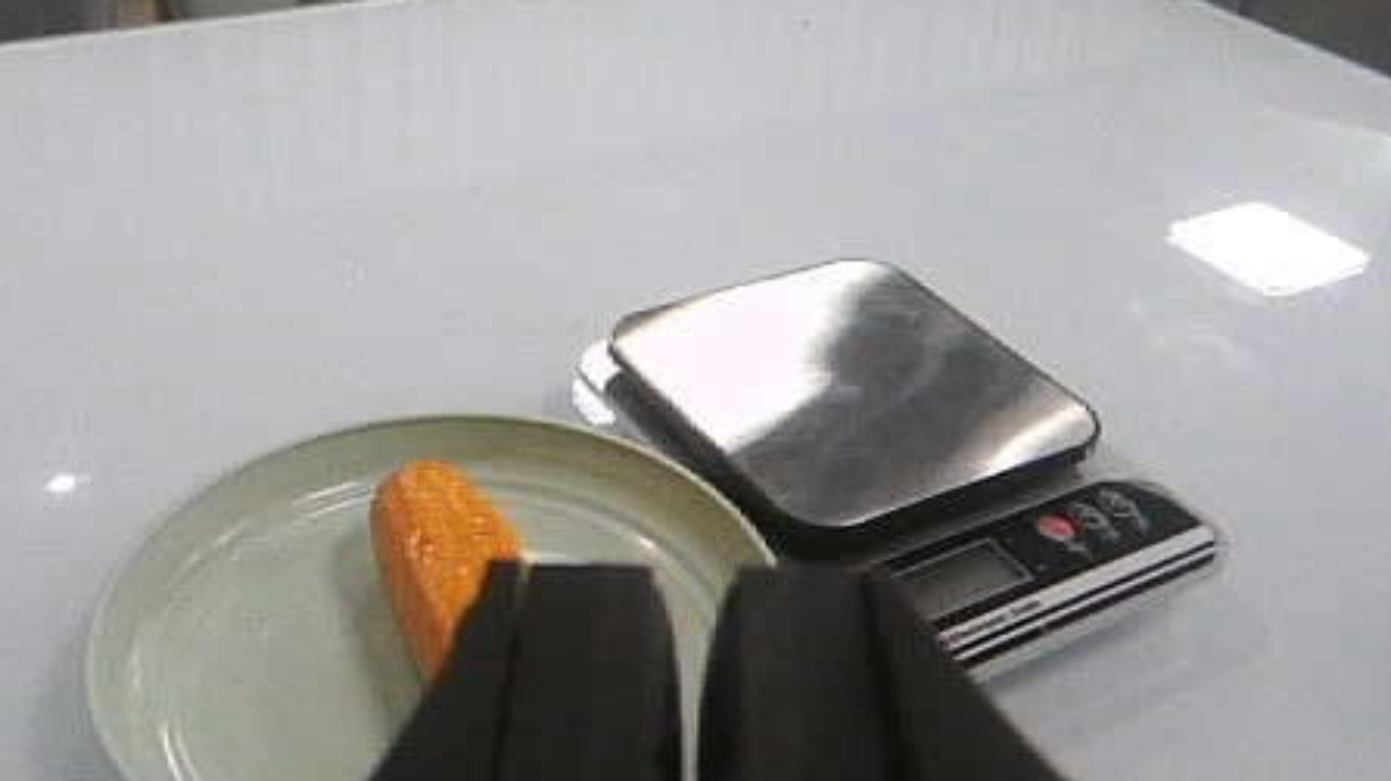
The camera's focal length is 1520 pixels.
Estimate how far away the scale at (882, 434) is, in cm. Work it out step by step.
Actual span ≈ 19.9 cm
Edges: (689, 298), (1124, 616)
Span in the image = √((1124 - 689)² + (616 - 298)²) = 539 px
Depth = focal length × actual span / span in the image = 1520 × 19.9 / 539 = 56.1 cm
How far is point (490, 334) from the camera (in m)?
0.63
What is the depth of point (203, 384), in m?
0.58
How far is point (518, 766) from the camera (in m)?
0.09
